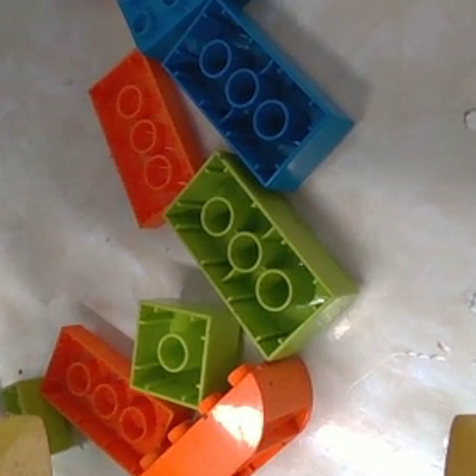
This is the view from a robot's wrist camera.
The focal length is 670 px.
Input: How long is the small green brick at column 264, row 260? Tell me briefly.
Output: around 6 cm
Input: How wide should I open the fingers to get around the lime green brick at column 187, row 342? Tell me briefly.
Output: Something like 4 cm.
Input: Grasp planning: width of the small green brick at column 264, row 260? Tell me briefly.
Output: Roughly 4 cm.
